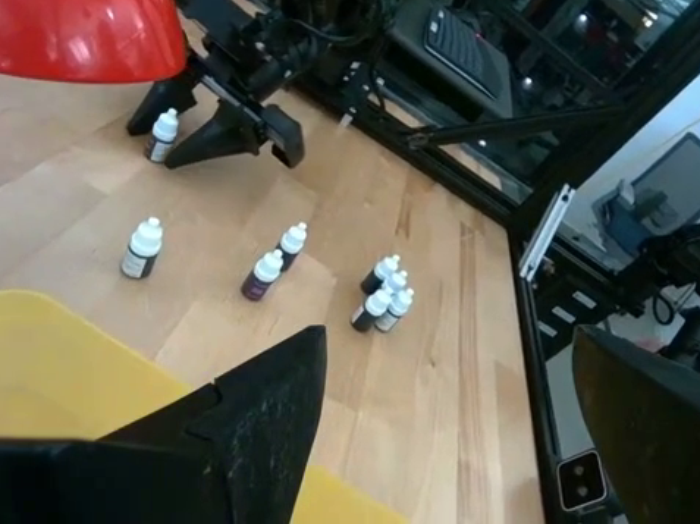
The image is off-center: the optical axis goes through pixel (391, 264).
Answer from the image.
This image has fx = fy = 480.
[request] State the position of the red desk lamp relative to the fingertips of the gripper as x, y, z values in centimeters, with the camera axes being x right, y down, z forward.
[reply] (-12.7, -10.1, 6.1)
